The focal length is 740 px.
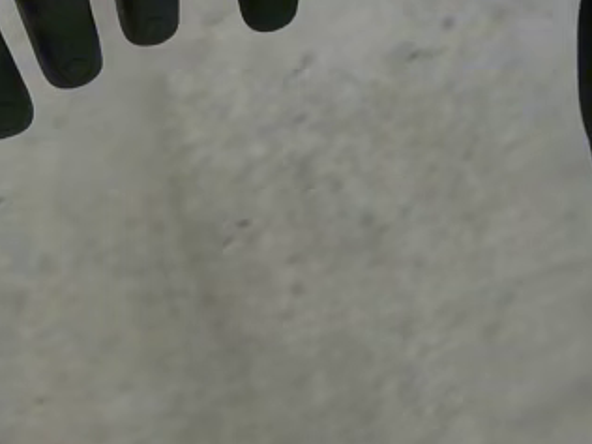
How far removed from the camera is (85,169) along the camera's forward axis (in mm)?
654

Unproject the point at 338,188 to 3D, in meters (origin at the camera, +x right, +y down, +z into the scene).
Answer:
(0.042, -0.032, 0.739)

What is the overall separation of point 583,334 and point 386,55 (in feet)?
1.224

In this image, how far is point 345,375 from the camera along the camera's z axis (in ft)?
2.289

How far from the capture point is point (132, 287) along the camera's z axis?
64.5 centimetres

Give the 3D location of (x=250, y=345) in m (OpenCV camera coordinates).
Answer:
(-0.042, 0.114, 0.670)

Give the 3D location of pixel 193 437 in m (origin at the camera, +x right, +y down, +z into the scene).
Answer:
(-0.090, 0.190, 0.634)

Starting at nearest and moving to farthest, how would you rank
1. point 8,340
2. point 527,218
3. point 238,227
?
1. point 8,340
2. point 238,227
3. point 527,218

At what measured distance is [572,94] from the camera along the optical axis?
2.882ft

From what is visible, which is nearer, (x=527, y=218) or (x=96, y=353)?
(x=96, y=353)

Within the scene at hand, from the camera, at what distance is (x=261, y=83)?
735 mm

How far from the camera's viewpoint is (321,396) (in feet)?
2.243

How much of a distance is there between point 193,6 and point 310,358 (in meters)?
0.356

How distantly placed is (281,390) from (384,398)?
107mm

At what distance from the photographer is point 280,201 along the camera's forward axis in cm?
71.3

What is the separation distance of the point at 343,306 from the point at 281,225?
0.099 meters

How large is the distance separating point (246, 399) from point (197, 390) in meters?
0.046

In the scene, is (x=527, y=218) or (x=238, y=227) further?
(x=527, y=218)

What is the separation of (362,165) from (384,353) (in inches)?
7.48

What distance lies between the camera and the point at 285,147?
72.8cm

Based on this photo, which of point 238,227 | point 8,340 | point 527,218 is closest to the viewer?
point 8,340

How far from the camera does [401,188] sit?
0.765 meters

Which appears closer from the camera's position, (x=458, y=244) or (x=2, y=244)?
(x=2, y=244)
